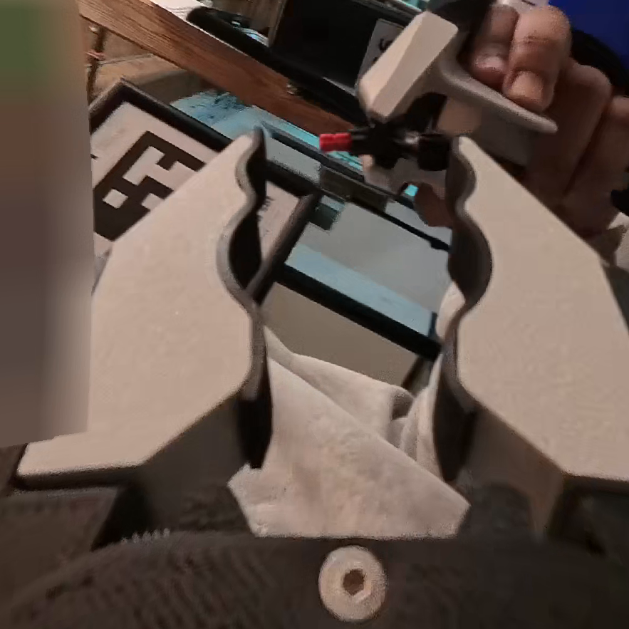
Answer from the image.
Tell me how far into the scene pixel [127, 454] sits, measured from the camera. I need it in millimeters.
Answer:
71 mm
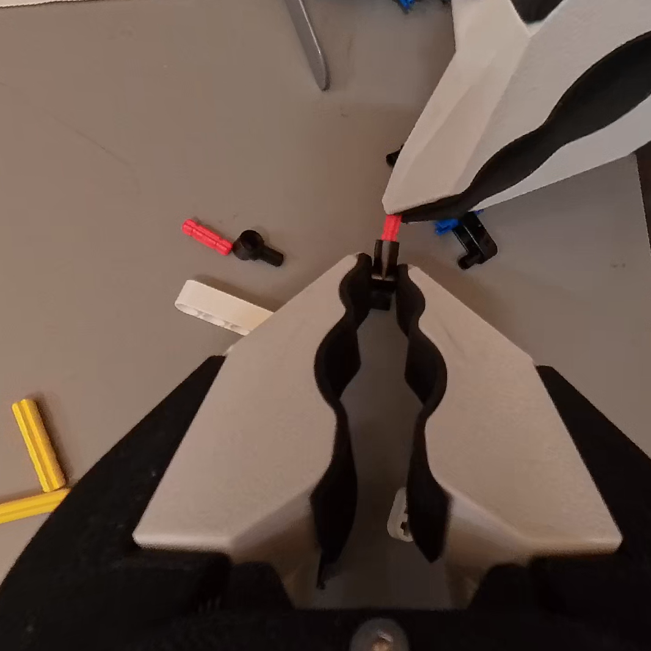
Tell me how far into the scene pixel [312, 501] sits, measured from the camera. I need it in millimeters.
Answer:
70 mm
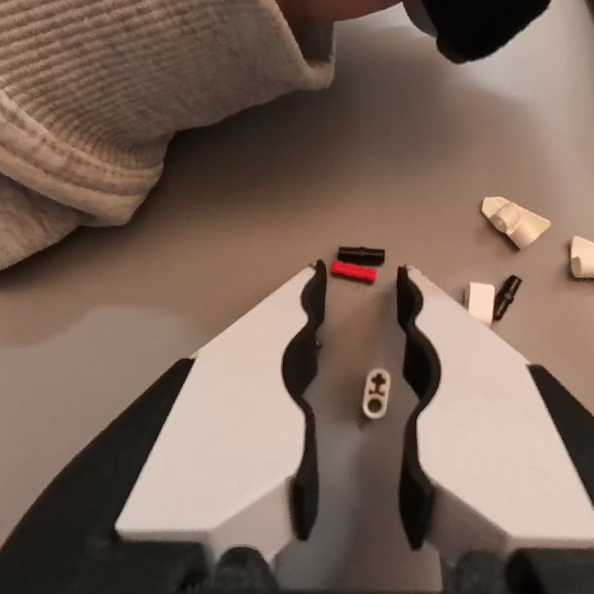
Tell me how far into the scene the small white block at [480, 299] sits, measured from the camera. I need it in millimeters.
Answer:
146 mm
